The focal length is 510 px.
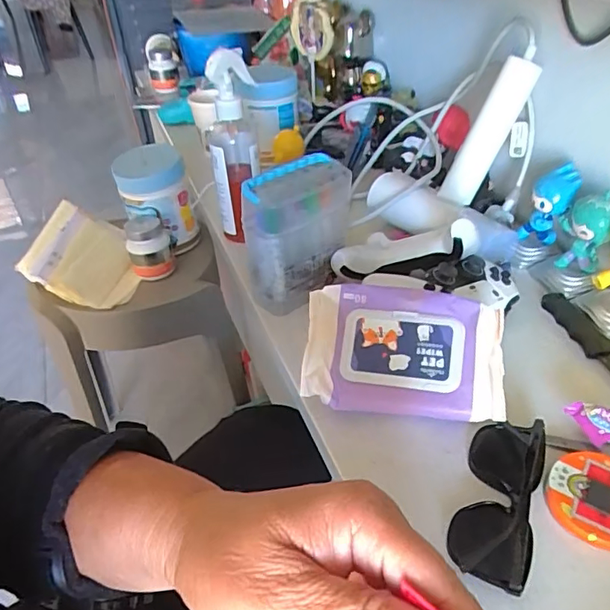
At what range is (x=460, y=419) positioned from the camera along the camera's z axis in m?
0.406

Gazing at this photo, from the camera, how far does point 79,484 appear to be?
24.0cm

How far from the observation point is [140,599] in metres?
0.274

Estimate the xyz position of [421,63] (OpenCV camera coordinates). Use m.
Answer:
(0.195, -0.399, 0.885)

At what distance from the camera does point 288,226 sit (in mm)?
495

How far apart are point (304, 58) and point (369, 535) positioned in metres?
0.954

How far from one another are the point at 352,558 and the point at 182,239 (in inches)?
25.53

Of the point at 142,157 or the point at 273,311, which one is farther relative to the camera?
the point at 142,157

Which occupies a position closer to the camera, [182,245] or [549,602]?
[549,602]

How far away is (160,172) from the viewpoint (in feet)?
2.362

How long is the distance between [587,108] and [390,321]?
0.359 metres

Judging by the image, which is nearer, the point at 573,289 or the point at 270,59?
the point at 573,289

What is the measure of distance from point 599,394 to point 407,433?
0.183 meters

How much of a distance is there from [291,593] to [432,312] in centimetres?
28.9

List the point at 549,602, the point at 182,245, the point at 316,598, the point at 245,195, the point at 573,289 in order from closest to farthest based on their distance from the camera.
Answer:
the point at 316,598
the point at 549,602
the point at 245,195
the point at 573,289
the point at 182,245

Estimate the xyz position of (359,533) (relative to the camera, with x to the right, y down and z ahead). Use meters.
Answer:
(0.019, 0.078, 0.170)

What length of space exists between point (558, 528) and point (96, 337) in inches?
23.96

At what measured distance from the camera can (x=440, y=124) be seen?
0.712 m

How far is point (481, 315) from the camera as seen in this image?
15.71 inches

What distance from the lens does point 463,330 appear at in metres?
0.402

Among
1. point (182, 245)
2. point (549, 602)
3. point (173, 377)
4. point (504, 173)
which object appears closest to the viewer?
point (549, 602)

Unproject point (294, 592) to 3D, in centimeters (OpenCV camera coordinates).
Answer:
(-0.4, 9.3, 15.9)

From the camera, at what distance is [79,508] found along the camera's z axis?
0.235m
